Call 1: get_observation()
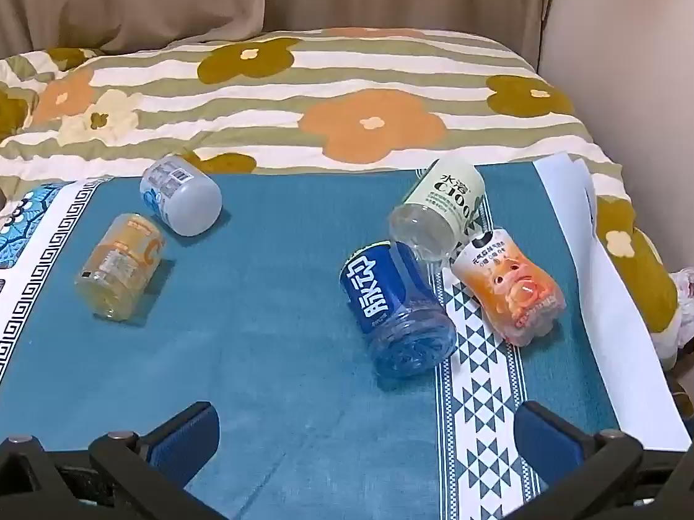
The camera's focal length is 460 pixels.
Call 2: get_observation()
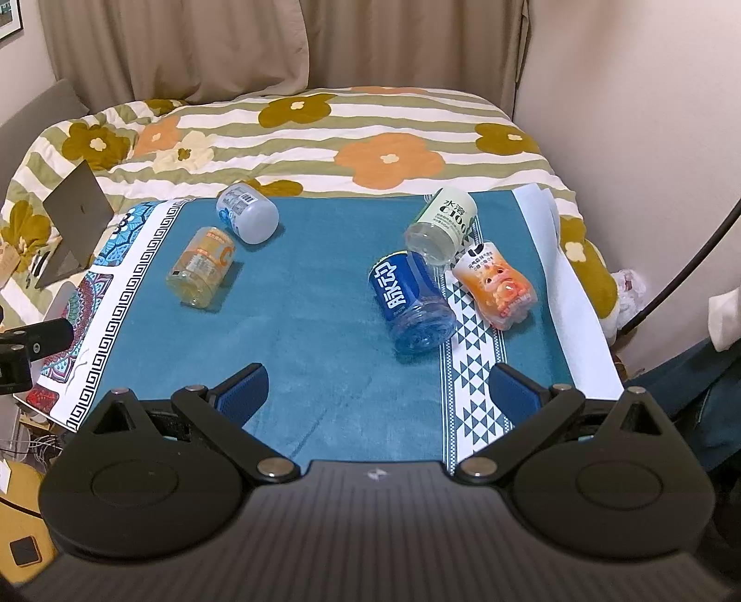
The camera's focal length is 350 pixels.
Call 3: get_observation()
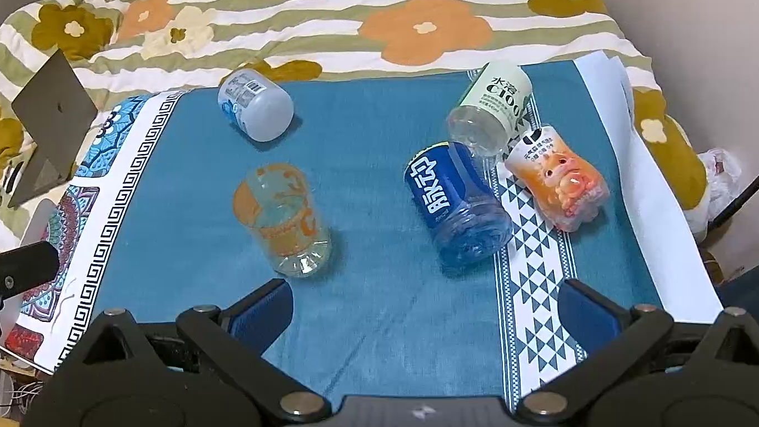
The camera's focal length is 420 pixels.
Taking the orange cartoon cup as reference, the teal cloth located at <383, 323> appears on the left side in the photo.
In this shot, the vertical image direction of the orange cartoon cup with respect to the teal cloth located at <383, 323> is up.
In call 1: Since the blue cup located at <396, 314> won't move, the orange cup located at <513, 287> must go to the left in the image to meet it.
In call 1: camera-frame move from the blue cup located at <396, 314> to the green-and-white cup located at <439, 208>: 4 centimetres to the right, 8 centimetres up and 7 centimetres forward
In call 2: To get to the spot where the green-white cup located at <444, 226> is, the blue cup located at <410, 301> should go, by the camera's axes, 4 centimetres to the right, 8 centimetres up and 6 centimetres forward.
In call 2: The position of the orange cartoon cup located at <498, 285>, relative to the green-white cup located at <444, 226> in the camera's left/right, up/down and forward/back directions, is 5 centimetres to the right, 6 centimetres down and 4 centimetres back.
